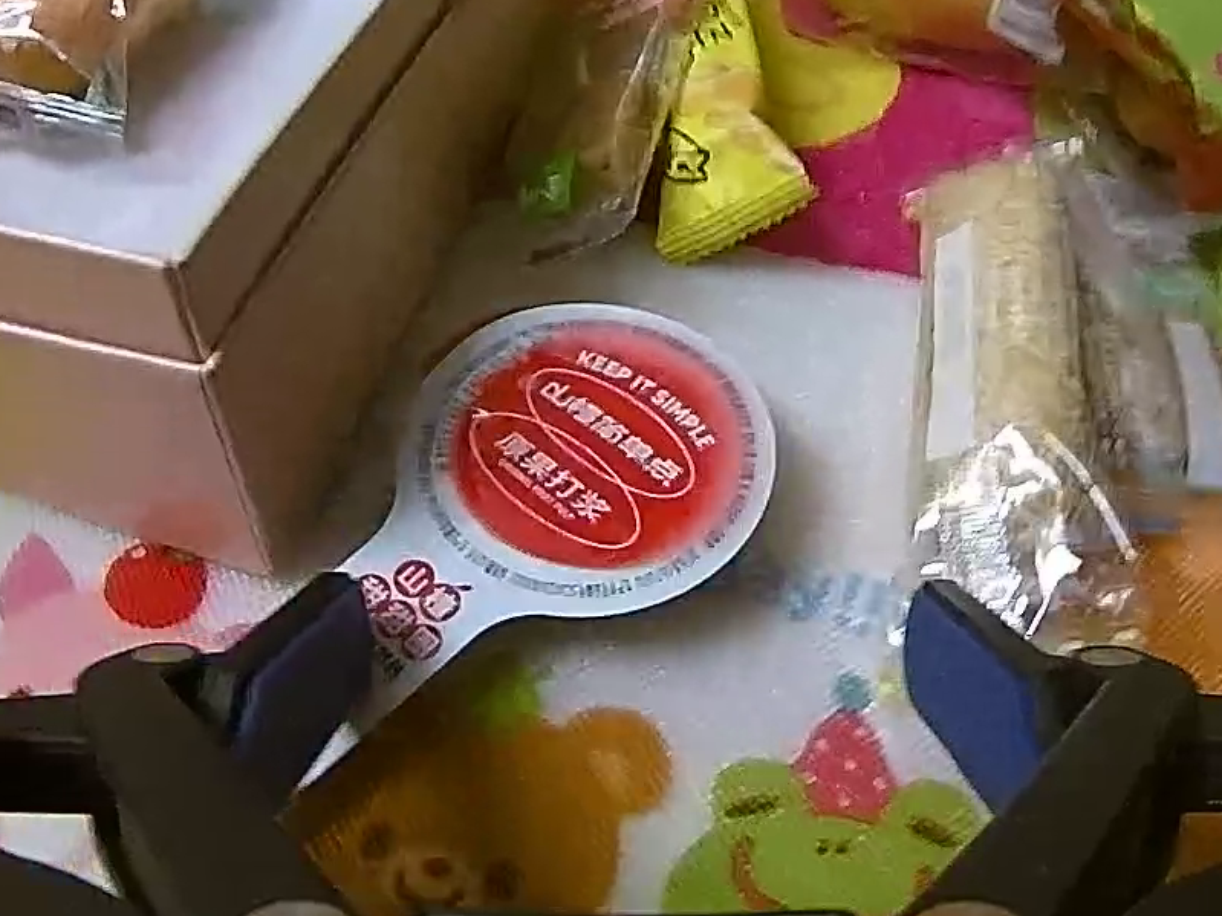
> Which half, bottom or top, does the box at (x=153, y=340) occupy after the frame is given a three-quarter turn clockwise?
[A] top
[B] bottom
B
> Want the box at (x=153, y=340) farther from the image centre? Push it from which side, right or left?
[A] right
[B] left
A
